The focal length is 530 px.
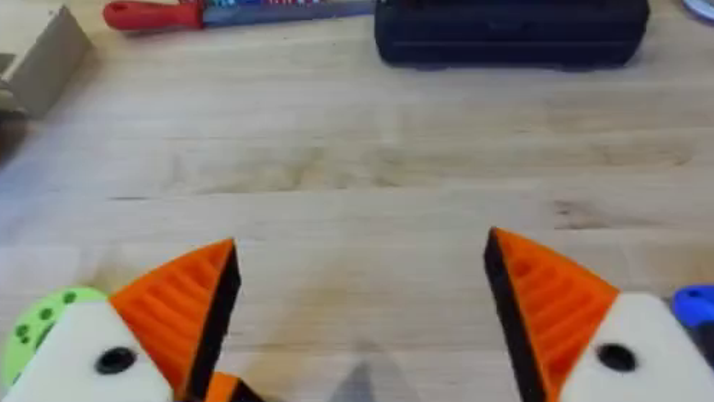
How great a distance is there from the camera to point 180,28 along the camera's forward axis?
581 millimetres

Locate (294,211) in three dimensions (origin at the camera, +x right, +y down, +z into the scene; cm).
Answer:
(-5.2, 0.8, 43.5)

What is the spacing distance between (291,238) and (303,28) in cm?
25.4

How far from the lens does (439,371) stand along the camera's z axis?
0.354m

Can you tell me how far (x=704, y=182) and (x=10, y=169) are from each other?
602 millimetres

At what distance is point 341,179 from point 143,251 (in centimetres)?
17.4

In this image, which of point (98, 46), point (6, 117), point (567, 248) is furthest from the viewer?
point (98, 46)

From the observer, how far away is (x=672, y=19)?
1.677ft

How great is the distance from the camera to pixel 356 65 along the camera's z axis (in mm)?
521

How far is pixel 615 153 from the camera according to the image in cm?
43.4

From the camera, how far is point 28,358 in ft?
1.214

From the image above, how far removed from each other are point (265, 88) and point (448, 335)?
29.6 cm

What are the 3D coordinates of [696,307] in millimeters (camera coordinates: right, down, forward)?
(216, 68, 334)

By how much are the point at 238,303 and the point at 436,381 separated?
15.6 cm

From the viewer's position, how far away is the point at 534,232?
40.2 centimetres

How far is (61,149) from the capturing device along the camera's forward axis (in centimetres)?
50.1

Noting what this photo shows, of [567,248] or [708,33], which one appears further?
[708,33]

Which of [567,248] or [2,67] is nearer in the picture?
[567,248]

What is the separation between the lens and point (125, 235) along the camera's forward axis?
0.440 meters

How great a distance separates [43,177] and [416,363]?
0.377 m

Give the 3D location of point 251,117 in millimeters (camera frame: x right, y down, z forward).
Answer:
(-100, -79, 497)

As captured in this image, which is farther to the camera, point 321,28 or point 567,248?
point 321,28

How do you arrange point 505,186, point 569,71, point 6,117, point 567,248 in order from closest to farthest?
point 567,248 < point 505,186 < point 569,71 < point 6,117
